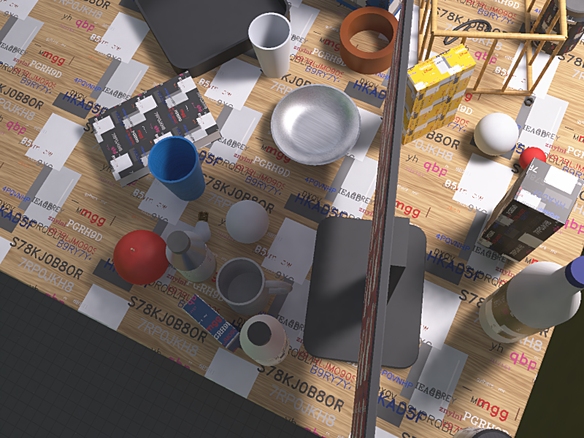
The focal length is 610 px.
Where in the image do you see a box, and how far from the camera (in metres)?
(531,210), 0.747 metres

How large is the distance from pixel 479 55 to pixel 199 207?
0.540 m

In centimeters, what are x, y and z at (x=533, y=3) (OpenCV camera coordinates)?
(40.6, -36.2, 101.7)

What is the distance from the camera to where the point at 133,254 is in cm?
88.0

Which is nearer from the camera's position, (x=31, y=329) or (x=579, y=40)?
(x=579, y=40)

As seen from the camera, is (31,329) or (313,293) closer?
(313,293)

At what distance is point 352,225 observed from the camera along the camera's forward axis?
3.093ft

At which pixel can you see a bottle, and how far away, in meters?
[533, 301], 0.695 meters

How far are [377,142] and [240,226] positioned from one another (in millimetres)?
274

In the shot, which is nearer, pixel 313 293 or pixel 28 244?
pixel 313 293

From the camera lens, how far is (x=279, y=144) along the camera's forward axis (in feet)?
3.205

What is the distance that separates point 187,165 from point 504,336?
21.37 inches

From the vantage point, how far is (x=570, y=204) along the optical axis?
2.423 feet

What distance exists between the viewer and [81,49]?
3.566 ft

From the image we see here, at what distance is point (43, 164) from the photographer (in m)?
1.020

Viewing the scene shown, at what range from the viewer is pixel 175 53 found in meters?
1.068

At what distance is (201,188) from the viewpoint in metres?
0.962

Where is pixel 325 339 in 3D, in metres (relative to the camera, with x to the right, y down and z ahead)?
(0.049, 0.177, 0.892)

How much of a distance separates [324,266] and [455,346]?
224 mm
